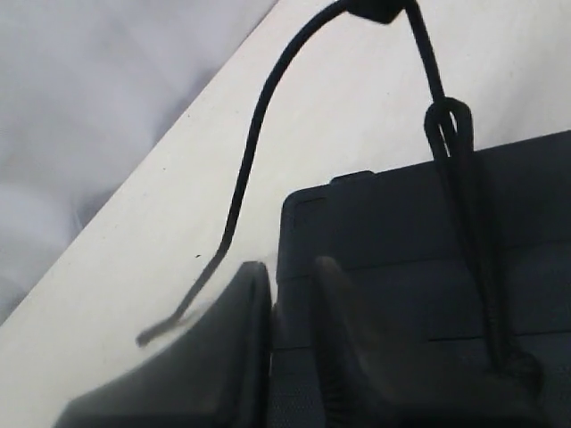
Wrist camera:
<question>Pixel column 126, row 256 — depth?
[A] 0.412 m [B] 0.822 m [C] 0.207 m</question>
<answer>[A]</answer>
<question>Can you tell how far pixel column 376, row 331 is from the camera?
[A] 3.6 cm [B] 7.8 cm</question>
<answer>[B]</answer>
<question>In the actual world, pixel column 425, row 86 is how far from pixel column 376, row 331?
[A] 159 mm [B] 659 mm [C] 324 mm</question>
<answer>[C]</answer>
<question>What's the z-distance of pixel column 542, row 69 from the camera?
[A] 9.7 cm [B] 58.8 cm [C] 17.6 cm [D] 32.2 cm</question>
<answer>[D]</answer>
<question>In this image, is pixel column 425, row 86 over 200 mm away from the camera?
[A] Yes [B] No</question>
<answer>[A]</answer>
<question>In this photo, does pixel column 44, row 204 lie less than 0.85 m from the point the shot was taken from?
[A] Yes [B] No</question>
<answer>[A]</answer>
